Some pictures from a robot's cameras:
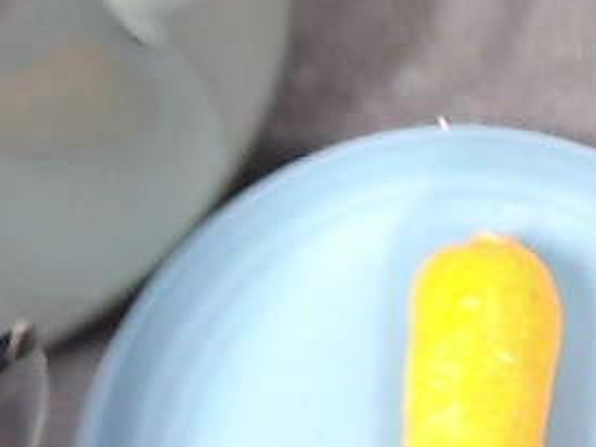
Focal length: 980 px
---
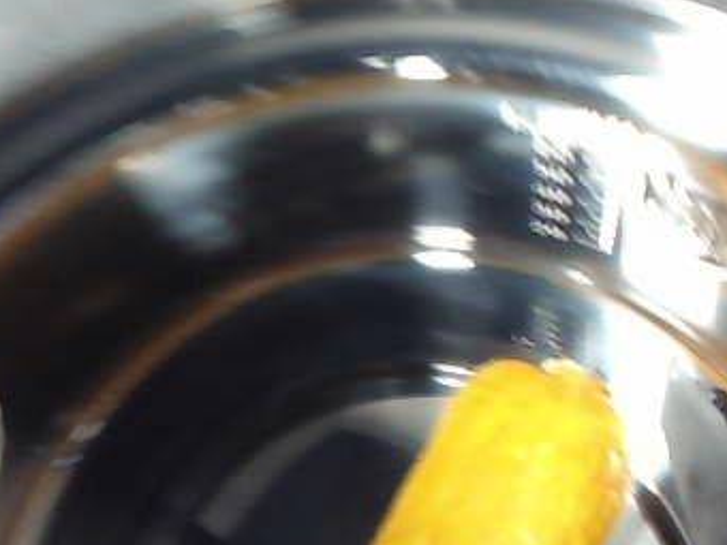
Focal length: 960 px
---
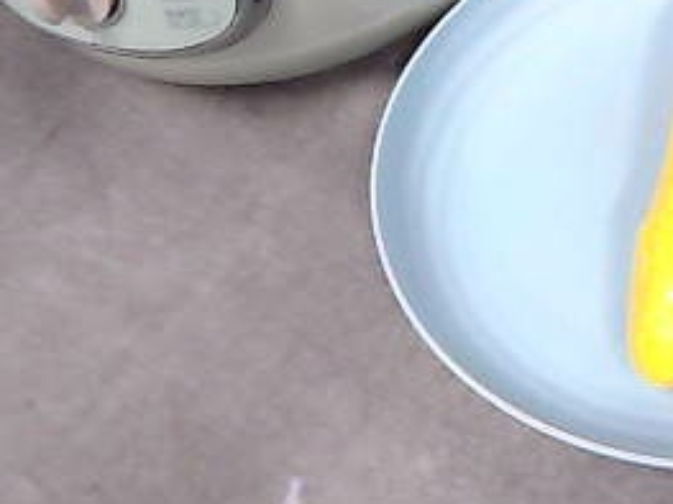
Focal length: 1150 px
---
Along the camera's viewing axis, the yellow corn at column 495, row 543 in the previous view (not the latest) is 18.6 cm out.
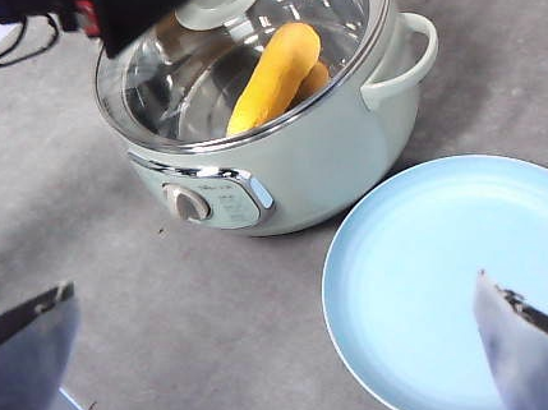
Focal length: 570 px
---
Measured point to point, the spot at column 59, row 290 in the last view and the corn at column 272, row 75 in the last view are 37.2 cm apart.
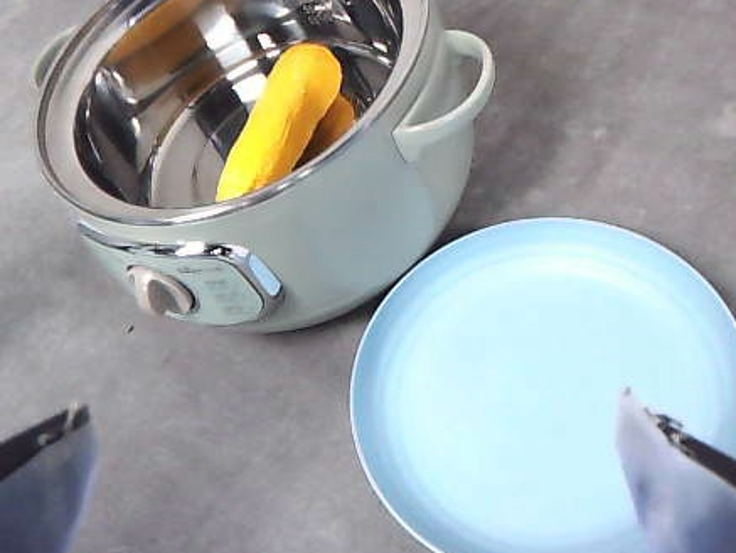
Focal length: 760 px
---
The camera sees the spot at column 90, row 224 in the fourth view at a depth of 57.5 cm.
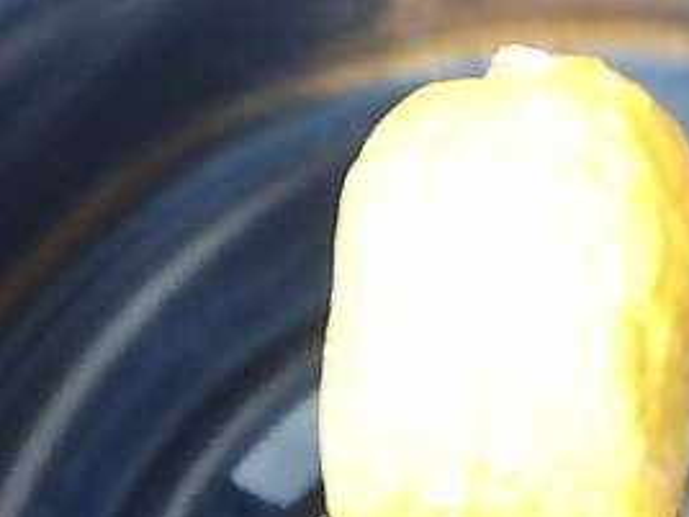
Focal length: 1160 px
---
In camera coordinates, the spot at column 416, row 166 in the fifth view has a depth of 39.7 cm.
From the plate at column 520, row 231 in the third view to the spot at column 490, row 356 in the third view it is 4.7 cm.
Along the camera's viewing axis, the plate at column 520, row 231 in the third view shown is 37.4 cm out.
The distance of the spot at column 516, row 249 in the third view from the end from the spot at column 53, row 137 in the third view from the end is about 51.6 cm.
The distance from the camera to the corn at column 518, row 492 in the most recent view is 9.9 cm.
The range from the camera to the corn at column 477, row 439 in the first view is 24.2 cm.
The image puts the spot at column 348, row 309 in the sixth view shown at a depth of 10.9 cm.
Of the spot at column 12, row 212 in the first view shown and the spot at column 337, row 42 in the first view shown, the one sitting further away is the spot at column 337, row 42 in the first view shown.
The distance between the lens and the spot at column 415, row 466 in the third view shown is 34.8 cm.
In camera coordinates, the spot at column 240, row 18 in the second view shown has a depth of 18.6 cm.
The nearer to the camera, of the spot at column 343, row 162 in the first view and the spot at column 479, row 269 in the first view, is the spot at column 479, row 269 in the first view.
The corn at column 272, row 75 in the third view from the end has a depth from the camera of 47.1 cm.
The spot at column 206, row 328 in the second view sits 22.0 cm from the camera.
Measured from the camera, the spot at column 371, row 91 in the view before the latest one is 49.6 cm away.
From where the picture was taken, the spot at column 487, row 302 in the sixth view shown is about 10.3 cm away.
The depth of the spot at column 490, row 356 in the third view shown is 35.0 cm.
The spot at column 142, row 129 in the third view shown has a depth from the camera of 44.1 cm.
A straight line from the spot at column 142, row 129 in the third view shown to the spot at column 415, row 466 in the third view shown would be 17.6 cm long.
